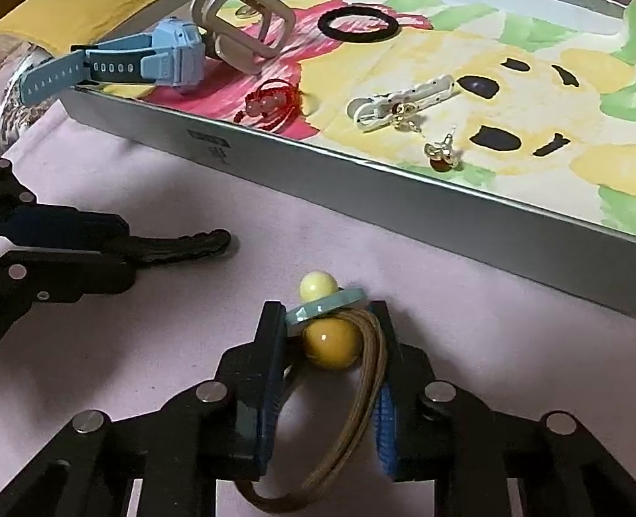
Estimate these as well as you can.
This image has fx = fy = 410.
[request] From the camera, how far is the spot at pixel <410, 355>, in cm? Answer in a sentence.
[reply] The spot at pixel <410, 355> has a depth from the camera of 9.4 cm.
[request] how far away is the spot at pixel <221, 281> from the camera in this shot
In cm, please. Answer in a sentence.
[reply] Looking through the camera, the spot at pixel <221, 281> is about 14.6 cm away.
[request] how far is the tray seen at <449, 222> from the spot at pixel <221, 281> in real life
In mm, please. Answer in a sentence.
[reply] From the spot at pixel <221, 281> to the tray seen at <449, 222> it is 82 mm.
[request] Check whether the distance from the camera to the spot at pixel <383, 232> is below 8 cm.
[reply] no
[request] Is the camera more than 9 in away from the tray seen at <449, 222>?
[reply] no
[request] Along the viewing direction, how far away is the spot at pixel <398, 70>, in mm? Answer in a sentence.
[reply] The camera is separated from the spot at pixel <398, 70> by 202 mm.
